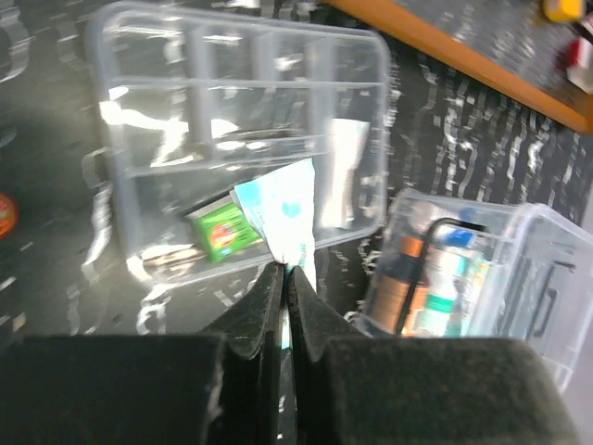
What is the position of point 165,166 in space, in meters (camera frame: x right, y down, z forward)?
(-0.078, -0.037, 0.227)

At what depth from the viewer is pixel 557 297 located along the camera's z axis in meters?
0.396

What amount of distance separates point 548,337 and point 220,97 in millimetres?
421

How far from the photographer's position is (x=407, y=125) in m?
0.339

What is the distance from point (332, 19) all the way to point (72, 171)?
8.20 inches

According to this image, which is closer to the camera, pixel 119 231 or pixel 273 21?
pixel 119 231

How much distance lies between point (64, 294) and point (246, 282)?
12.0 cm

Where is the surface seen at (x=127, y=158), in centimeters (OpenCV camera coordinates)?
(-9.6, -4.0, 21.4)

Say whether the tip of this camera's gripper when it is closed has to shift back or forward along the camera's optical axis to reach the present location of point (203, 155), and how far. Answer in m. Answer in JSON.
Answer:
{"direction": "forward", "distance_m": 0.090}

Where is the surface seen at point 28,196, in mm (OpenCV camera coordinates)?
(-140, -15, 192)

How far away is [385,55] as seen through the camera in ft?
1.007

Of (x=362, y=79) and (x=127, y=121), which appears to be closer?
(x=127, y=121)

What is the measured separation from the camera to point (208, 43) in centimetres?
22.6

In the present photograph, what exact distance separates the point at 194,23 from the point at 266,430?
0.226m

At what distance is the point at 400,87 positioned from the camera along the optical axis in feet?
1.064

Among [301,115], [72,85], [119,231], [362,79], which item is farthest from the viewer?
[362,79]

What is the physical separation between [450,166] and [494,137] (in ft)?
0.283

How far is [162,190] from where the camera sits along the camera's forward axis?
0.229 m

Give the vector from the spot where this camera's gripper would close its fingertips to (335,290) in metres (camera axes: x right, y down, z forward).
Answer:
(0.044, 0.041, 0.183)

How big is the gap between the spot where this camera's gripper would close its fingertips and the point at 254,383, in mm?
101

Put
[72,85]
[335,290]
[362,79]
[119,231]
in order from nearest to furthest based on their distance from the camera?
[72,85] → [119,231] → [362,79] → [335,290]

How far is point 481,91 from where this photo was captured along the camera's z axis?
1.285ft

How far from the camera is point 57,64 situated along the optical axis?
187 mm

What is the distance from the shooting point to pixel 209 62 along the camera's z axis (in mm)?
229

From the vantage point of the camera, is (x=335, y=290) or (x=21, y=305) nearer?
(x=21, y=305)

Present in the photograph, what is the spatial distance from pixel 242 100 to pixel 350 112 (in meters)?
0.098

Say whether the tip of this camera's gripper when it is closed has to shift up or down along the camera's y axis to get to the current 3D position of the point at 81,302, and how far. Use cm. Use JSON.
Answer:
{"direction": "down", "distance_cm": 2.8}
